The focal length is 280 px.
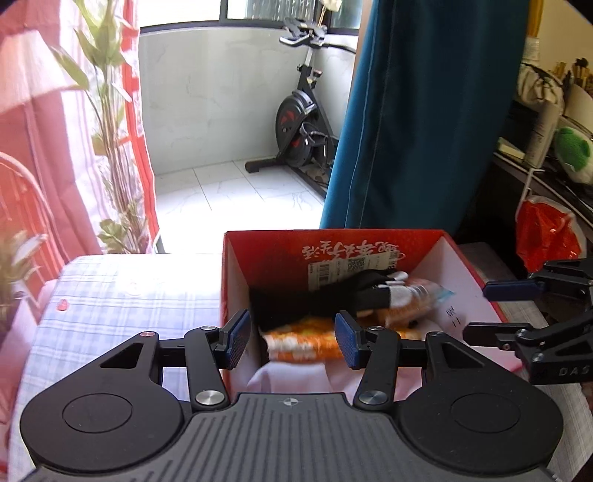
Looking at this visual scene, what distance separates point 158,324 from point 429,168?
1.651ft

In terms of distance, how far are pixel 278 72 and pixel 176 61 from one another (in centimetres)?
71.4

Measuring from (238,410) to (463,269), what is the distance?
0.356 m

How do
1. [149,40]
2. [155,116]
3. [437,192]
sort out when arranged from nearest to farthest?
[437,192] < [149,40] < [155,116]

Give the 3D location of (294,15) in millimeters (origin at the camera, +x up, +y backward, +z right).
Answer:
(1741, -1512, 11)

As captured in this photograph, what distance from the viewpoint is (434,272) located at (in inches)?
14.20

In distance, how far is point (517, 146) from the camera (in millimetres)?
424

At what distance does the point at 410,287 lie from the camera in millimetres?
294

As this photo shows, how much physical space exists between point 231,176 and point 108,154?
1244mm

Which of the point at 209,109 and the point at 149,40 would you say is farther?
the point at 209,109

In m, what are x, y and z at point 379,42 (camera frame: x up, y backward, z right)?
(0.283, -0.287, 0.118)

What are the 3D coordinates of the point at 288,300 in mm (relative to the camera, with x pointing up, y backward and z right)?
(-69, -368, -7)

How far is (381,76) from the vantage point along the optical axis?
1.061 feet

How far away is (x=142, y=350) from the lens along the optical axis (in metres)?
0.077

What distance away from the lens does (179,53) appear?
4.340ft

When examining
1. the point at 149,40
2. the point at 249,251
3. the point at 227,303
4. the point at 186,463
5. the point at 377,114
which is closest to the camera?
the point at 186,463

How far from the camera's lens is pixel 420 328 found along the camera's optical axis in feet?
1.008

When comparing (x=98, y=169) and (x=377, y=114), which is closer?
(x=377, y=114)

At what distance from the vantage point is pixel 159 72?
4.406 ft

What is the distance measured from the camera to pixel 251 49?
4.898ft

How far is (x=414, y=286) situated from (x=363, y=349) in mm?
236

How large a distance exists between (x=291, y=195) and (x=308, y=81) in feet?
2.270

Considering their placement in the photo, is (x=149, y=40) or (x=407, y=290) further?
(x=149, y=40)
